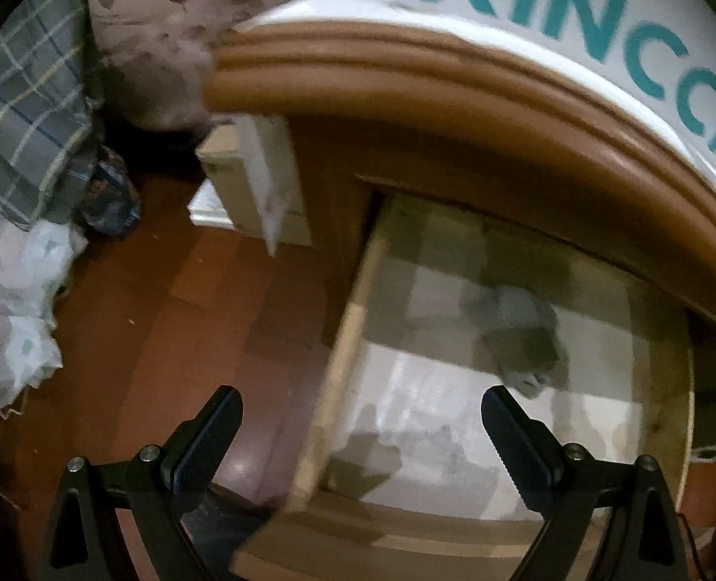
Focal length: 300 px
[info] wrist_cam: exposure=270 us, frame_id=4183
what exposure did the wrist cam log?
the logged exposure was 270 us.
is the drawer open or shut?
it's open
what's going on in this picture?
a black two-fingered gripper is over a pulled-out wooden drawer with a small greyish item inside, next to a reddish-brown floor with some bags and boxes on it.
So how far away from us is the open wooden drawer located at (333, 362) in this picture, in m? Reply in plain English.
About 0.183 m from the camera.
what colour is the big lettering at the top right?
teal green
Taking 0.13 m as the threshold, is pixel (438, 380) beyond it from the camera?
yep
